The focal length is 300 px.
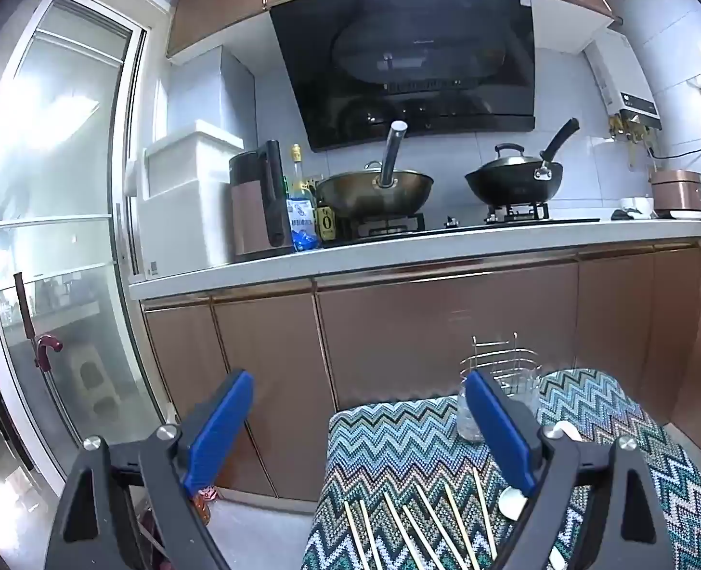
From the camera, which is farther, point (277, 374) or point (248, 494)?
point (248, 494)

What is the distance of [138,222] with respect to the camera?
643 mm

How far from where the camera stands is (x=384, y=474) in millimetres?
393

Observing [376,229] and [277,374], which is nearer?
[277,374]

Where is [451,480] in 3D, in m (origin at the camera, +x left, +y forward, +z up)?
(-0.148, 0.350, -0.291)

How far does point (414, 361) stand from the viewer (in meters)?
0.588

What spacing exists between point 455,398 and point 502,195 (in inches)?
22.32

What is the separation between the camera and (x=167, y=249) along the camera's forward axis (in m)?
0.638

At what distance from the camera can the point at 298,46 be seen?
71.7 cm

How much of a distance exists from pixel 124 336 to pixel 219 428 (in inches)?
41.26

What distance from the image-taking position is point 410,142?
3.401ft

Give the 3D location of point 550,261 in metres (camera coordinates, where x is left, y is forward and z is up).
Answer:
(-0.409, 0.504, 0.049)

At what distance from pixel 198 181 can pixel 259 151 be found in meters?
0.160

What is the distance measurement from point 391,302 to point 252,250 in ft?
1.102

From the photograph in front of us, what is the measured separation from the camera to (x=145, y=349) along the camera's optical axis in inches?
31.05

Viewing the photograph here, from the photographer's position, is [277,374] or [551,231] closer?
[551,231]

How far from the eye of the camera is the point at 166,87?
0.799 metres

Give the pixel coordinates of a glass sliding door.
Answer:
[50, 204]
